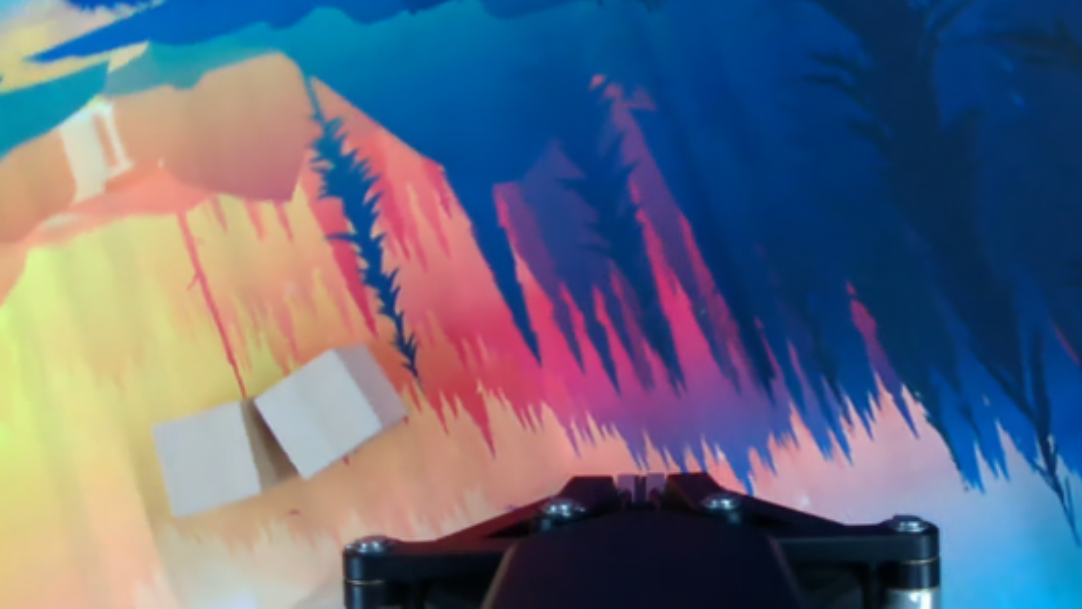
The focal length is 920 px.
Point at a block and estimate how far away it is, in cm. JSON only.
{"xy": [335, 404], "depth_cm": 29.3}
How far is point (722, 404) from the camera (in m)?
0.317
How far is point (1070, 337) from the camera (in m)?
0.313
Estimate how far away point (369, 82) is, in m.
0.326
